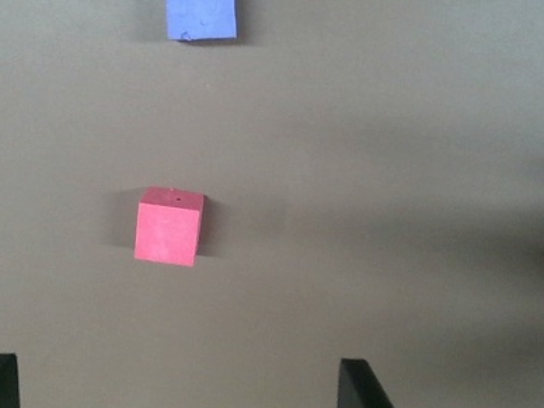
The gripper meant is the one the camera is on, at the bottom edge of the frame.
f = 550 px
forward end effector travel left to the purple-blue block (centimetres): 33.4
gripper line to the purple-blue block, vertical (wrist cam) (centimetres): 18.5 up
